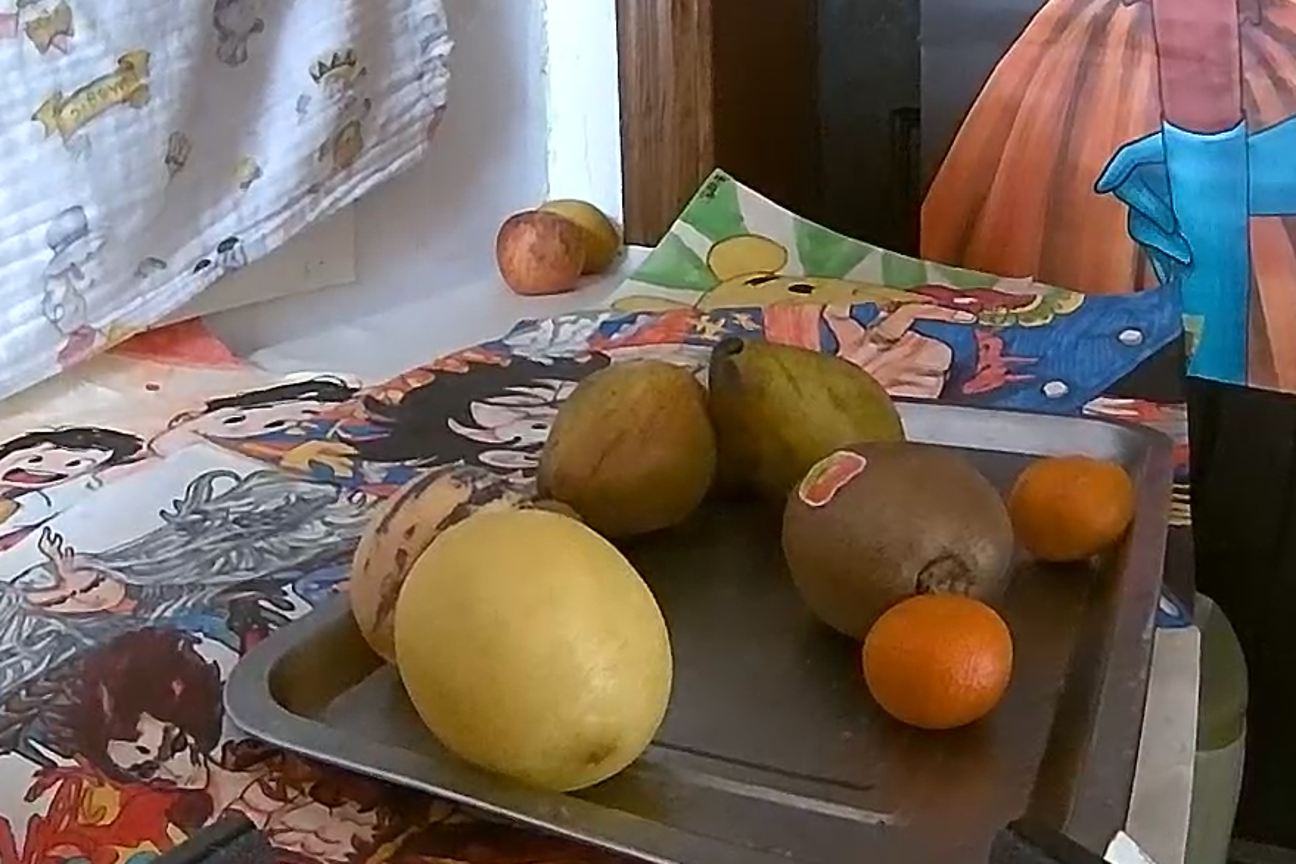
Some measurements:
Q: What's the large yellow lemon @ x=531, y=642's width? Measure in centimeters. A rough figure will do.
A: 6 cm
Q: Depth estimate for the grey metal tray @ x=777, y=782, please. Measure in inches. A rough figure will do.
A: 9 in
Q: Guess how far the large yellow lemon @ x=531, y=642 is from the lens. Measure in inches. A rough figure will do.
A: 8 in
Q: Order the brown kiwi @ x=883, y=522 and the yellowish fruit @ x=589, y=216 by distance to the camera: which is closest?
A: the brown kiwi
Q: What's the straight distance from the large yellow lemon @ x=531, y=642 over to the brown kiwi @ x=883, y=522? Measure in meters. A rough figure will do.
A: 0.10 m
